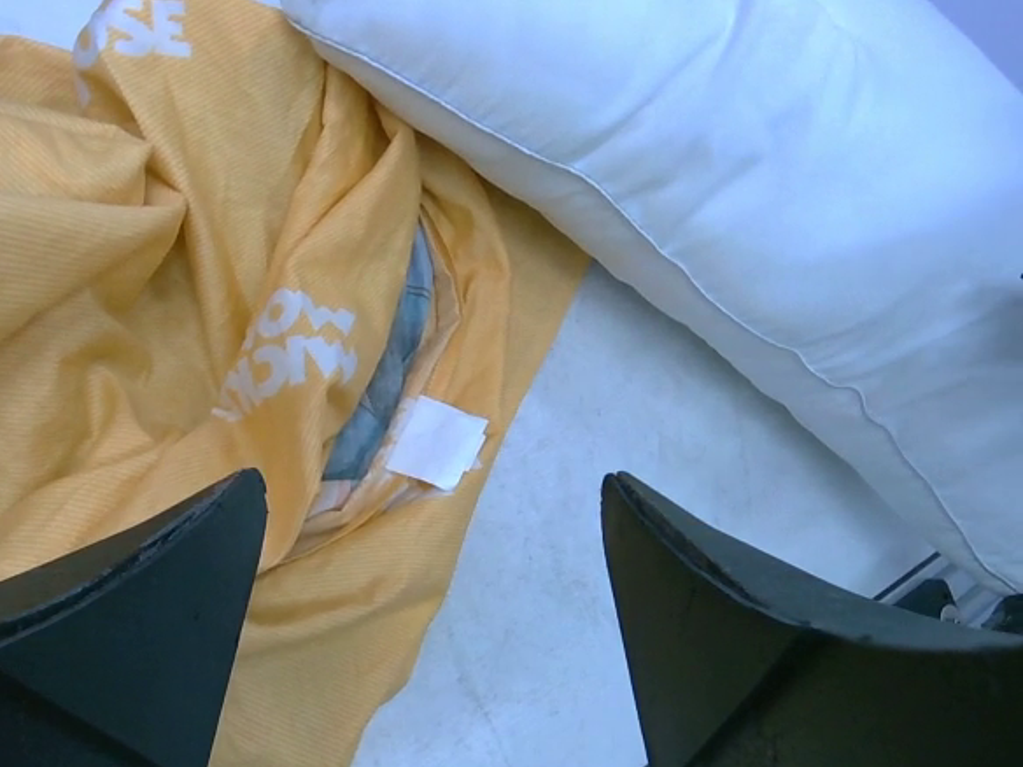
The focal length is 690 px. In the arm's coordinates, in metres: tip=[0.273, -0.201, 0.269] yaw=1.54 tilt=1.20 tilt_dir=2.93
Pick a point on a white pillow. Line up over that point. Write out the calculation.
White pillow: pixel (787, 154)
Spot straight below the gripper: (289, 539)
Offset right in the image ≈ 0.222 m
Offset up in the image ≈ 0.198 m
Image right, in the arm's axes = (cos(yaw), sin(yaw)) = (cos(1.54), sin(1.54)) = (0.031, 1.000)
Image up, in the arm's axes = (-sin(yaw), cos(yaw)) = (-1.000, 0.031)
Move = offset right * image right + offset up * image up = 0.222 * (0.031, 1.000) + 0.198 * (-1.000, 0.031) = (-0.191, 0.228) m
New position = tip + move = (0.273, -0.201) + (-0.191, 0.228) = (0.082, 0.027) m
Distance to move = sqrt((-0.191)^2 + 0.228^2) = 0.297 m
Lined up already (within 0.02 m)? 0.297 >= 0.02, so no
